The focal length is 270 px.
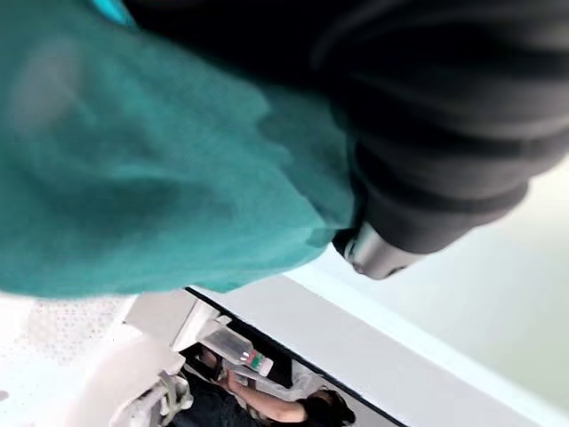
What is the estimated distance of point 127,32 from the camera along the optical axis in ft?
0.203

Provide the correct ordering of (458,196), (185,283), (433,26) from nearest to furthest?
1. (433,26)
2. (458,196)
3. (185,283)

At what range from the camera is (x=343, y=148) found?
0.077m

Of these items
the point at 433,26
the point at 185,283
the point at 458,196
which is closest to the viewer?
the point at 433,26

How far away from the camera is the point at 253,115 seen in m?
0.070

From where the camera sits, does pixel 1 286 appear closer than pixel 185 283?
Yes

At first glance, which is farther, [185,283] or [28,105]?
[185,283]

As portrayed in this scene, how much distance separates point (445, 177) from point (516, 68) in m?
0.024

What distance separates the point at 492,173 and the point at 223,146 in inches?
2.54

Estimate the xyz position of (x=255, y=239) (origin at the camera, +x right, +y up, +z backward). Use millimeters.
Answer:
(-11, -5, -81)

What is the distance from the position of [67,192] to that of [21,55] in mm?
31

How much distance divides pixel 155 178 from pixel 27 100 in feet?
0.102

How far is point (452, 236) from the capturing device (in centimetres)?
8.0

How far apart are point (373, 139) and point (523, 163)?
33mm

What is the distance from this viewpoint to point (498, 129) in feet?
0.182

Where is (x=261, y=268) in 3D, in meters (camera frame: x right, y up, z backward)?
(-0.011, -0.017, -0.097)

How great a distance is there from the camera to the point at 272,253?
3.56 inches

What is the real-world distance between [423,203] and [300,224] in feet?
0.113

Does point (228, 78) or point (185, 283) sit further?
point (185, 283)

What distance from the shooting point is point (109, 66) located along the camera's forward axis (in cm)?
6.2

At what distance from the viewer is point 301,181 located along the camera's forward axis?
77 mm

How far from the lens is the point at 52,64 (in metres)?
0.060

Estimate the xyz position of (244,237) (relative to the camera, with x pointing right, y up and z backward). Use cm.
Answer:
(-1.4, -0.4, -7.9)
